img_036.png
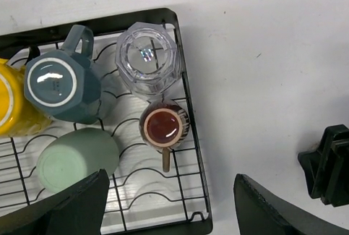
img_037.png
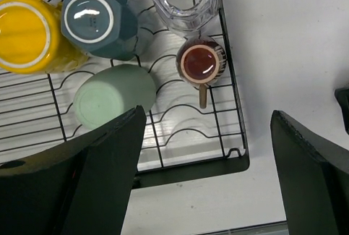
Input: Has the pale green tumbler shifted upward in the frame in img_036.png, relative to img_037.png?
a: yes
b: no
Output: b
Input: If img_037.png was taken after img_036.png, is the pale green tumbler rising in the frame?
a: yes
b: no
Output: a
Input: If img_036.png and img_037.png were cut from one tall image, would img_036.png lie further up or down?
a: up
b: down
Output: a
